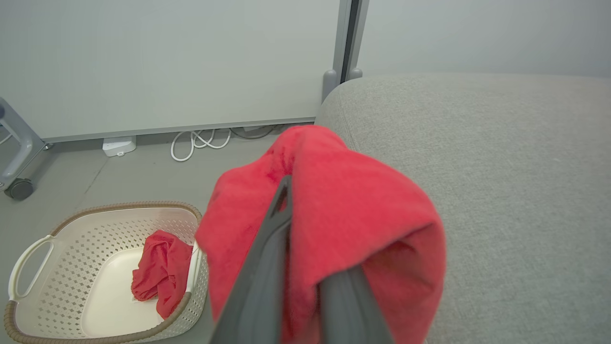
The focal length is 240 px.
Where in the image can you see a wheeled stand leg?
(18,158)

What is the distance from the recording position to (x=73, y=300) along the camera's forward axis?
1.389 ft

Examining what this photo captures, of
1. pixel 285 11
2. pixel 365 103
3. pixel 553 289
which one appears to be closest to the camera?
pixel 553 289

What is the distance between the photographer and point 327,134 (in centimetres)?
10.4

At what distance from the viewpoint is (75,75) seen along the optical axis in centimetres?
58.3

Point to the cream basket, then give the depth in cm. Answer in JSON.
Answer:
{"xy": [48, 282], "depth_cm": 38.4}

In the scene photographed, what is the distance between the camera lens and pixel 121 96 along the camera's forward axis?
644 mm

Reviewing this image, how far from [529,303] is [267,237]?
0.714 feet

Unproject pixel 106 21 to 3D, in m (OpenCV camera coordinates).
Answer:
(-0.455, -0.343, 0.509)

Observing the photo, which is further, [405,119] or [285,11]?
[285,11]

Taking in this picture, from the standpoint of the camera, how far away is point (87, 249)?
46.9 cm

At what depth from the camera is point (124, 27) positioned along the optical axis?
1.724ft

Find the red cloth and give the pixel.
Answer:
(334,214)

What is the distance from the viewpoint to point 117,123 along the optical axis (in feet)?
2.306

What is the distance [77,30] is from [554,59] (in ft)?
4.561

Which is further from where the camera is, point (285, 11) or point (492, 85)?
point (285, 11)

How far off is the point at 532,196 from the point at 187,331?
0.563 m

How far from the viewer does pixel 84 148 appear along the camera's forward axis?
2.568ft

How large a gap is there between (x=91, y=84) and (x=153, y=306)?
1.956 ft

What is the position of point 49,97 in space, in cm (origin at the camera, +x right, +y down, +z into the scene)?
(-71.3, -20.3, 61.2)
